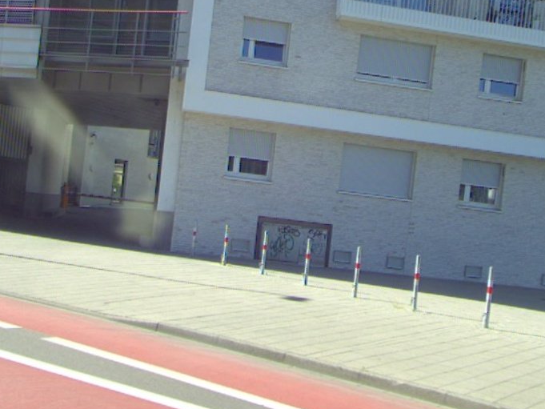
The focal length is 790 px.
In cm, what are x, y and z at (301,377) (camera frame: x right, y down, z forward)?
(30, 178, 839)

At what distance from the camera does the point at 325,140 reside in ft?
75.7

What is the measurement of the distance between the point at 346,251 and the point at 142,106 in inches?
329

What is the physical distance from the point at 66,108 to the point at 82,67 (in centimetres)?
599

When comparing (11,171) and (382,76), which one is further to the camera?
(11,171)

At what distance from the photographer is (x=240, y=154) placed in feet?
74.8

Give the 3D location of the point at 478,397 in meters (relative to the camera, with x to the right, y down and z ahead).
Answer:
(2.05, 1.86, 7.94)

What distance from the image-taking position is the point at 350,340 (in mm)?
10470

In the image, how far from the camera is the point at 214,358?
8927mm

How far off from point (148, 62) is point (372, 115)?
21.3 feet

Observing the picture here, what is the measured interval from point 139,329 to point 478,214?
1586 cm

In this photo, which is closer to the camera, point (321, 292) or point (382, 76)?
point (321, 292)

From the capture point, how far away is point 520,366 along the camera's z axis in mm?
9788

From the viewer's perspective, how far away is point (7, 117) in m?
29.9

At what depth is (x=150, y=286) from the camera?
46.3 ft

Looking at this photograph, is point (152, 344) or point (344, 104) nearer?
point (152, 344)

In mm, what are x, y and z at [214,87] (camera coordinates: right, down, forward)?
(-1631, -3123, 21976)

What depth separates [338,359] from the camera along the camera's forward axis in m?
9.12

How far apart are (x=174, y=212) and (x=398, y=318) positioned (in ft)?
35.0

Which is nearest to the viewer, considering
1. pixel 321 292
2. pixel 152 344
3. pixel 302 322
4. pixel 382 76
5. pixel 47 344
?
pixel 47 344

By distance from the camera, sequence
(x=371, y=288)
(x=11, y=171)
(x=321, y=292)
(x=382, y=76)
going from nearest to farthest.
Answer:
(x=321, y=292)
(x=371, y=288)
(x=382, y=76)
(x=11, y=171)

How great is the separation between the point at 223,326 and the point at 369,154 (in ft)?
45.4

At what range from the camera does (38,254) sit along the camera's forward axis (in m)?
17.4
